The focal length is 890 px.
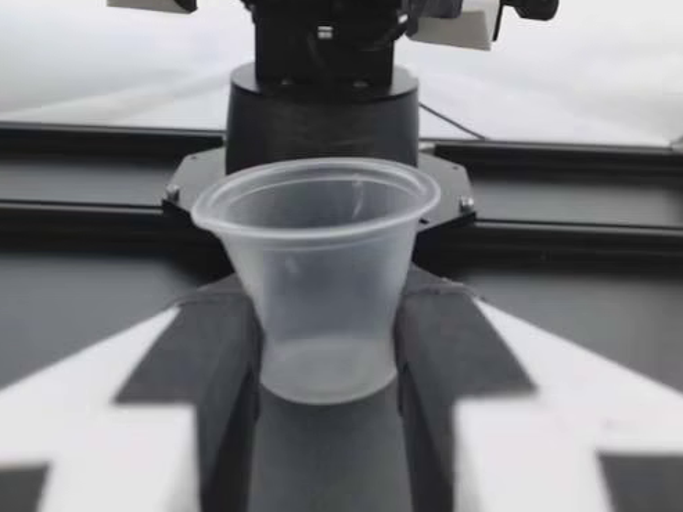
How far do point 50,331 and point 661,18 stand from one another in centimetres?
60.4

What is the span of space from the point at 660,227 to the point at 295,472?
0.329m

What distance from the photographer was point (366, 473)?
0.354 meters

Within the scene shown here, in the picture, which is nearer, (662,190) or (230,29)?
(662,190)

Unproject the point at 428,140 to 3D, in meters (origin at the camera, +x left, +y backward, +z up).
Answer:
(-0.073, -0.744, 0.097)

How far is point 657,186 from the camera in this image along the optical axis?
684mm

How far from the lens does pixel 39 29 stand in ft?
2.746

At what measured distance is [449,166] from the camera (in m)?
0.639

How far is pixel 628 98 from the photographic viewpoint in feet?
2.721

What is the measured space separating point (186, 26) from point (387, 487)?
0.657 m

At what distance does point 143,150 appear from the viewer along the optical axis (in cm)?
72.6

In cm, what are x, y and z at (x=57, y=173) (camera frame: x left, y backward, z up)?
(21.8, -67.6, 6.3)

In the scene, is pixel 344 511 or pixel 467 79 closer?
pixel 344 511

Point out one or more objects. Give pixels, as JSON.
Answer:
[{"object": "cup", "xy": [315, 278]}]

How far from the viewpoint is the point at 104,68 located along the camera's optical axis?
2.881 feet

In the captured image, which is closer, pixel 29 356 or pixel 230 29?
pixel 29 356

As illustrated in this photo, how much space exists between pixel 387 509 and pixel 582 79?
0.611 meters

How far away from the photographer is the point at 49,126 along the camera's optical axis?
738 mm
